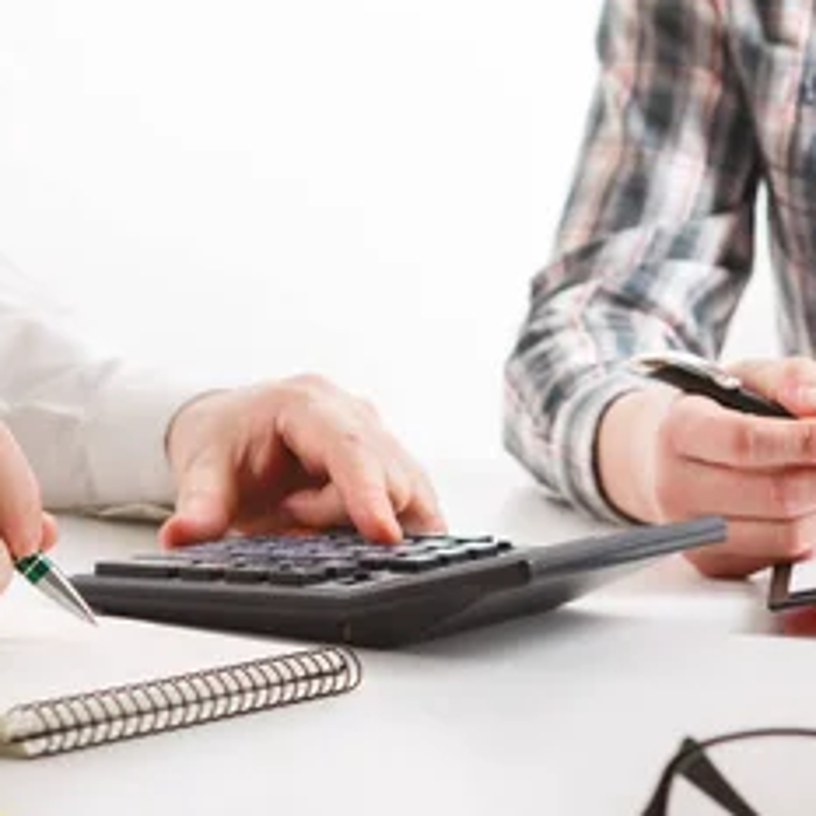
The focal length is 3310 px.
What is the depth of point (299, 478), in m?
1.229
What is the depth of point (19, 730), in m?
0.882
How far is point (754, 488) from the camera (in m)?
1.140
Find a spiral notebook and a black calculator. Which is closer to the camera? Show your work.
Spiral notebook: pixel (47, 684), depth ≈ 92.2 cm
Black calculator: pixel (372, 583), depth ≈ 101.7 cm
Compare the depths: 92.2 < 101.7
Closer to the camera: spiral notebook
